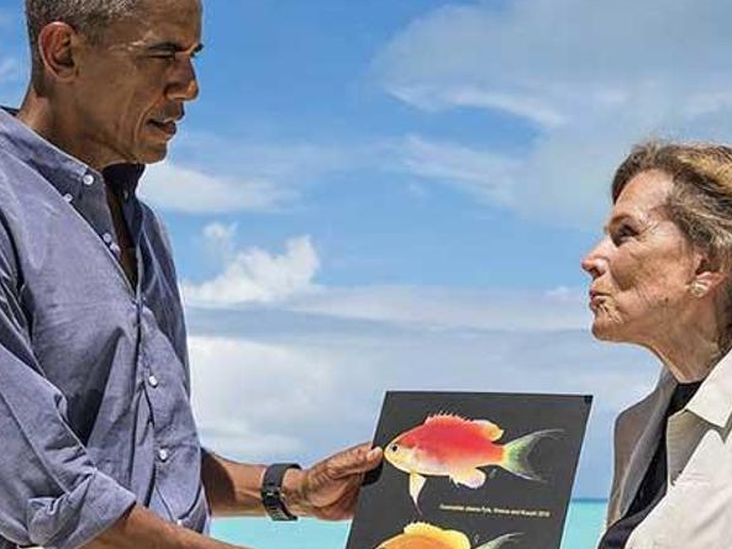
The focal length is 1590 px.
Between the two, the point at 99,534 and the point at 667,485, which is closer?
the point at 99,534

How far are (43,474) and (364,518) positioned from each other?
3.04 feet

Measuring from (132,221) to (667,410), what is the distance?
126 cm

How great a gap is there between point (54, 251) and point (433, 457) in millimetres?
956

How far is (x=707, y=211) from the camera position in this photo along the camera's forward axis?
3341mm

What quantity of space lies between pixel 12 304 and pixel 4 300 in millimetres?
33

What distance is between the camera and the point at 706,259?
3331 millimetres

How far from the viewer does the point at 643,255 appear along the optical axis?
336 centimetres

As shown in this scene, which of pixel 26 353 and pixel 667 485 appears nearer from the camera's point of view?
pixel 26 353

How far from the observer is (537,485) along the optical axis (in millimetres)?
3247

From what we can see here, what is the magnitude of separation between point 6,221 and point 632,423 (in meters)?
1.55

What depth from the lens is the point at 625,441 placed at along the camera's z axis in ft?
12.2

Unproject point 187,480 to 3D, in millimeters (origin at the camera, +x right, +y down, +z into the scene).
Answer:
(-352, 406, 3141)

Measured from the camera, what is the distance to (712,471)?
3163mm

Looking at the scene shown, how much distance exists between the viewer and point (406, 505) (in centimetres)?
344

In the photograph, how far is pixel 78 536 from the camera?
280 cm

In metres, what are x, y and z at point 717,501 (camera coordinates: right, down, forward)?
(0.69, 0.45, 3.11)

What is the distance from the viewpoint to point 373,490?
11.5 feet

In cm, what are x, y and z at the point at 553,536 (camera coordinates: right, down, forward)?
(37, 52, 317)

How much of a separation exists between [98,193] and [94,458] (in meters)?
0.53
